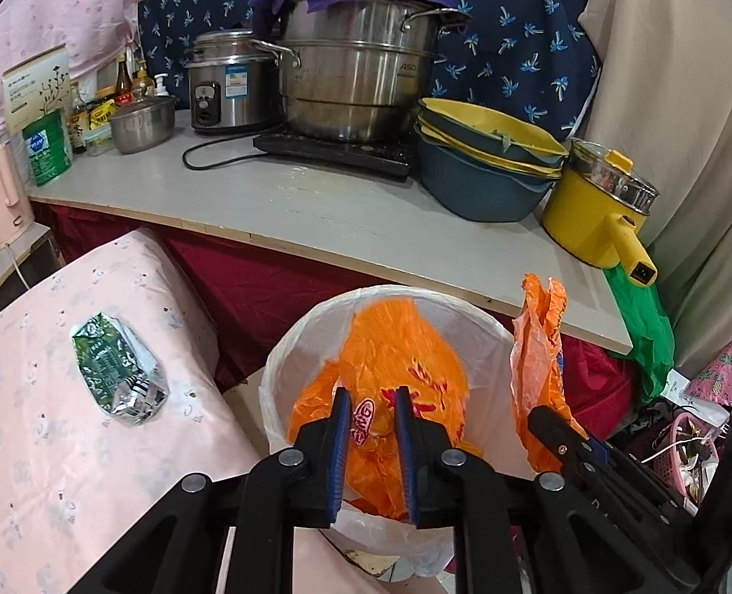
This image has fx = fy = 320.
<question>Find the rice cooker and give the pixel.</question>
<answer>(223, 85)</answer>
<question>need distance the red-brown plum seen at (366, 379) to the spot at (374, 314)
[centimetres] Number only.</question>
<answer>not in view</answer>
<question>whats closer to the camera the white-lined trash bin seen at (285, 359) or the spot at (552, 317)</question>
<answer>spot at (552, 317)</answer>
<question>The spot at (471, 443) is it farther from camera than the spot at (215, 135)? Return a boolean.</question>
<answer>false</answer>
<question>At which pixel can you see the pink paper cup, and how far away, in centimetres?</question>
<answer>pink paper cup not visible</answer>
<question>Where in the image do you see the yellow electric pot, and how far from the camera (in centimetres)?</question>
<answer>(600, 213), 35.6 cm</answer>
